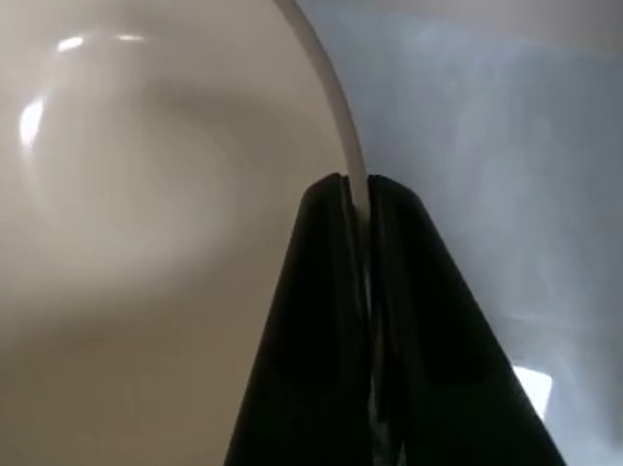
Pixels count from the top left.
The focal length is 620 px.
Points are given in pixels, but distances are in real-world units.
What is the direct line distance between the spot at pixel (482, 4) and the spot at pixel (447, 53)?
roughly 141 mm
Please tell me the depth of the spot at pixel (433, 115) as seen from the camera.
roughly 587 mm
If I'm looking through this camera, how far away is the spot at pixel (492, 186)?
roughly 593 mm
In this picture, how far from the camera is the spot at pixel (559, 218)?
roughly 590 mm
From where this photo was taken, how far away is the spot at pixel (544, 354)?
roughly 618 mm
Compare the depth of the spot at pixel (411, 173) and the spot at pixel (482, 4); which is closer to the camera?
the spot at pixel (482, 4)
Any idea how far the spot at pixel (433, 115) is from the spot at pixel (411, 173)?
roughly 60 mm
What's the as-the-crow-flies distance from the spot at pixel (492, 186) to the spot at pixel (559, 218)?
roughly 71 mm
